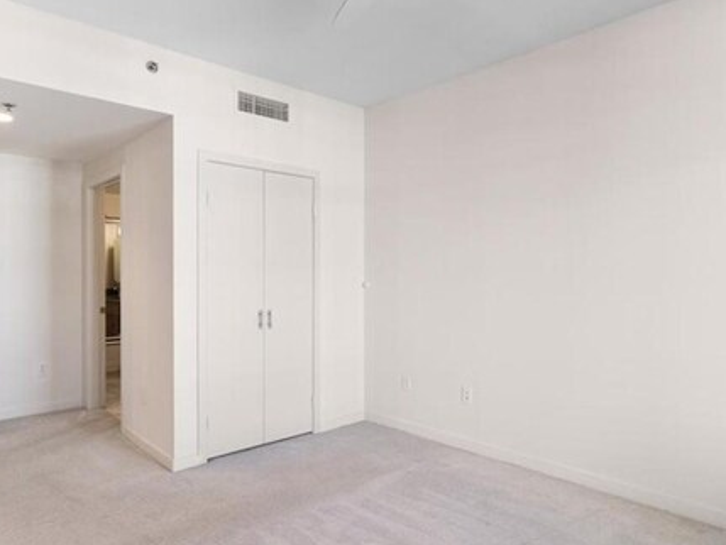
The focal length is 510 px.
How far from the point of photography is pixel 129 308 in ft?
12.9

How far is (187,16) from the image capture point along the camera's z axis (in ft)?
9.51

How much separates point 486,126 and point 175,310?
8.28 feet

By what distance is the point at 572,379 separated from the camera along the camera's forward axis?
10.7 ft

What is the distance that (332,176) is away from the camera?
4.37 metres

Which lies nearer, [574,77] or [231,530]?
[231,530]

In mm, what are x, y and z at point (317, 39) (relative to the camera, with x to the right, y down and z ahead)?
(-297, -1454, 3236)

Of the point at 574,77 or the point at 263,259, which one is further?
the point at 263,259

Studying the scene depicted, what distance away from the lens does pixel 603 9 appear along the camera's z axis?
2.96 m

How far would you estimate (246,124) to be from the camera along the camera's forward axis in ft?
12.3

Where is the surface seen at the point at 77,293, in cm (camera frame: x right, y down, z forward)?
(-274, 20, 473)

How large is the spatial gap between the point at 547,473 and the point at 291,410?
1.91 m

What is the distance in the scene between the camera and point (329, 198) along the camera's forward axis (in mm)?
4348

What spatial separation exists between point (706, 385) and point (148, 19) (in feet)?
12.0

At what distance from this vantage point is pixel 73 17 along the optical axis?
2.87 meters

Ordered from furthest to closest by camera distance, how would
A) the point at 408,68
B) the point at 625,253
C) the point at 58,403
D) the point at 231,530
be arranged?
the point at 58,403
the point at 408,68
the point at 625,253
the point at 231,530

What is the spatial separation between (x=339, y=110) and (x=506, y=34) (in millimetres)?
1617

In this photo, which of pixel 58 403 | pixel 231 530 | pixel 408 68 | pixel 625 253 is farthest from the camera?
pixel 58 403

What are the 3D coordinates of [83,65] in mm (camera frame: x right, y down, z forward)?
(-1637, -1208, 2936)

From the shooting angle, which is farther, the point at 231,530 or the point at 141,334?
the point at 141,334

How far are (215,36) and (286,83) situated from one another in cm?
89

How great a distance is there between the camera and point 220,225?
3605 millimetres

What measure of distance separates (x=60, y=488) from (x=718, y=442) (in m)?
3.69
